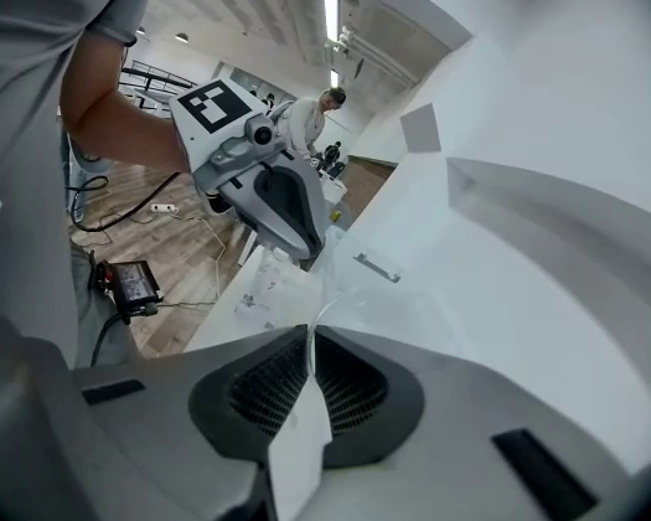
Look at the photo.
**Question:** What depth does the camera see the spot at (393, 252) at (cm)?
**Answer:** 80.9 centimeters

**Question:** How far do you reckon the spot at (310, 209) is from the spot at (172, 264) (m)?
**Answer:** 1.436 meters

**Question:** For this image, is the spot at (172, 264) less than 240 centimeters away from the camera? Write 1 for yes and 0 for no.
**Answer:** 1

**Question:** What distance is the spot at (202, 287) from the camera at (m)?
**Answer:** 1.165 meters

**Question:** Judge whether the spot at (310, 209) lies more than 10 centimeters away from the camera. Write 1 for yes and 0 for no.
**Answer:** 1

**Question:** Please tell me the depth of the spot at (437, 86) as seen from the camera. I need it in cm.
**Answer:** 53.3 centimeters

